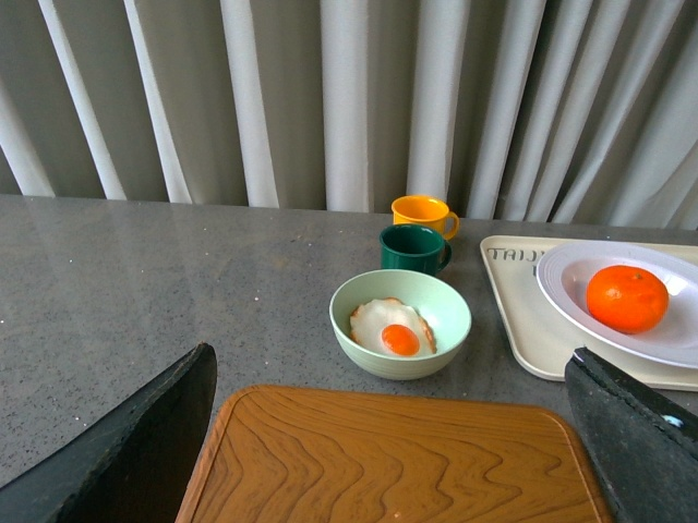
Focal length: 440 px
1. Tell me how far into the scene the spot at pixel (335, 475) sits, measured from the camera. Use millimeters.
305 millimeters
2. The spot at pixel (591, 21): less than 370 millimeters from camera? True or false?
False
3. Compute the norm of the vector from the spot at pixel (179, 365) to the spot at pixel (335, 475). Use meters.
0.25 meters
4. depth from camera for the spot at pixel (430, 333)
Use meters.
0.43 meters
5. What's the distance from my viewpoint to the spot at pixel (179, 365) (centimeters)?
9 centimeters
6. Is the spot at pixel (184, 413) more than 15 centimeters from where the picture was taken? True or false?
False
